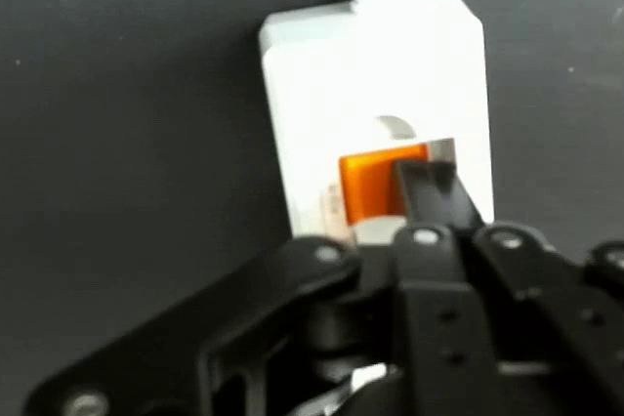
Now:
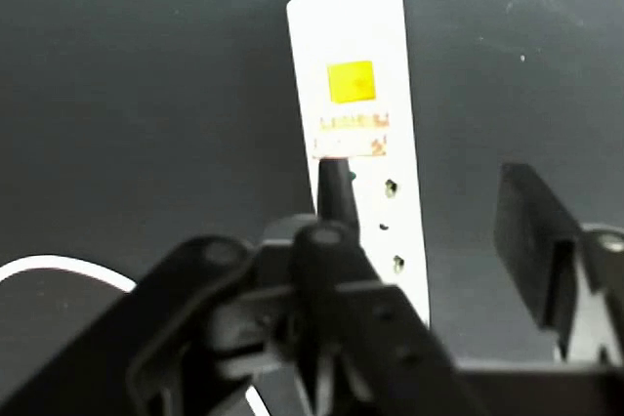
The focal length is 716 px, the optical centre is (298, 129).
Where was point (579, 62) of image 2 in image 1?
out of view
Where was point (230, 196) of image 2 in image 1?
hidden
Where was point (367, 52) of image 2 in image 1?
[417, 125]
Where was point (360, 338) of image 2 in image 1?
on the gripper
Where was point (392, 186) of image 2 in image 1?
hidden
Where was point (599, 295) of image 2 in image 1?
on the gripper
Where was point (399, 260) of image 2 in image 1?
out of view
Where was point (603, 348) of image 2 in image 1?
on the gripper
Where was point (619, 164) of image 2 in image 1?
out of view
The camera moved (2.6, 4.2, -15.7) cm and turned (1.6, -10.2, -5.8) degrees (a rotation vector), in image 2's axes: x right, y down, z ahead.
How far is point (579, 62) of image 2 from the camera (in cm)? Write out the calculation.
Same point in image 1: out of view, so can't triangulate
Depth by eye ≈ 34.1 cm
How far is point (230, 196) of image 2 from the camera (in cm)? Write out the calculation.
Same point in image 1: hidden, so can't triangulate
Depth by eye ≈ 39.6 cm
